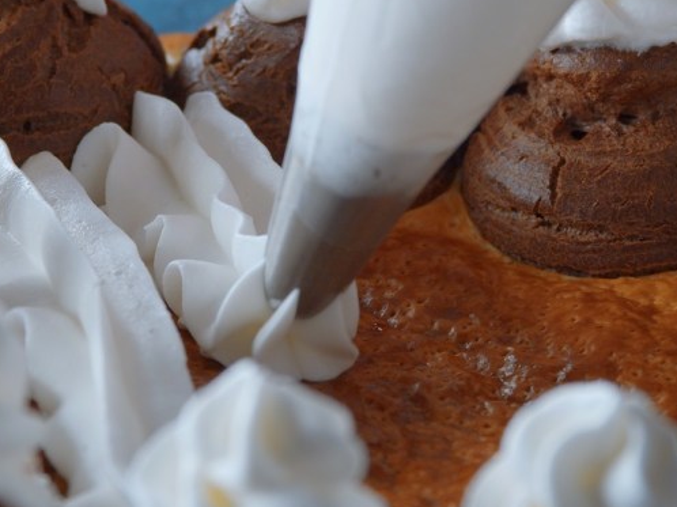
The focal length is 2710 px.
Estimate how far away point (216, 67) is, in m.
0.44
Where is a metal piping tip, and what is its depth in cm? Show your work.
Location: (322, 238)
Edge pixels: (269, 299), (359, 196)
Span in pixels = √((359 − 269)² + (299 − 196)²) = 137 px
True span ≈ 1.9 cm
Depth = focal length × true span / span in pixels = 2710 × 1.9 / 137 = 37.6 cm
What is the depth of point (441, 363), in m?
0.40
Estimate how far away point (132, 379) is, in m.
0.38
